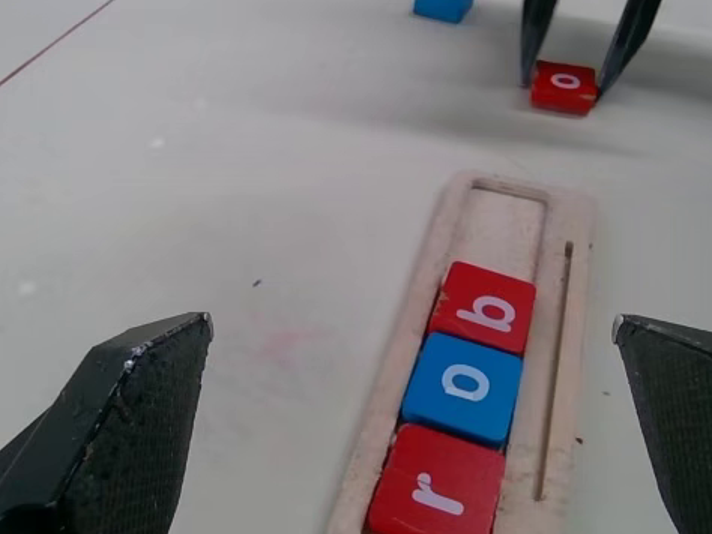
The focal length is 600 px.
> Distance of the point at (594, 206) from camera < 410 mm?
yep
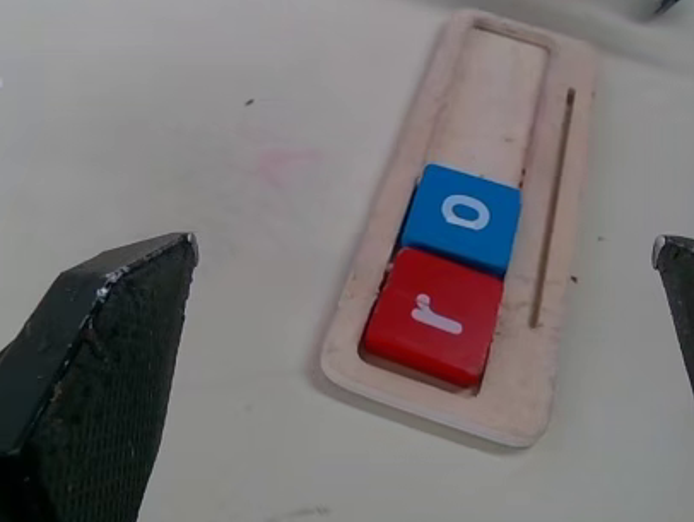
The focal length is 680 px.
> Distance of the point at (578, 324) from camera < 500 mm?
yep
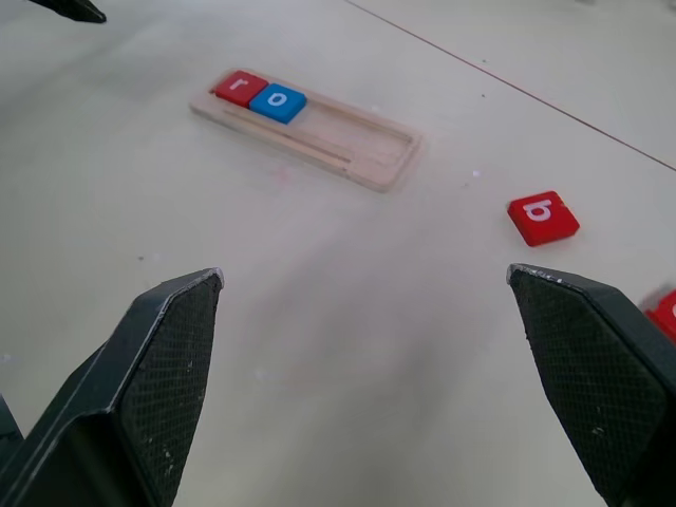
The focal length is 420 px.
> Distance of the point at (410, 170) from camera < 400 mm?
yep
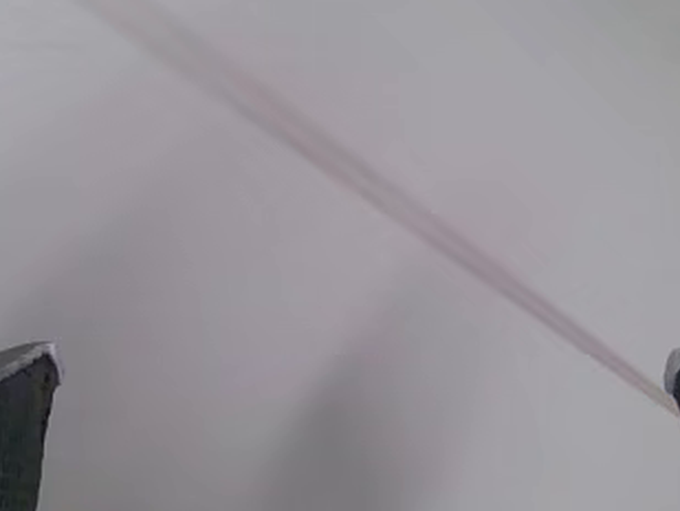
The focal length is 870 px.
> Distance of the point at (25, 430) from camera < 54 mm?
nope
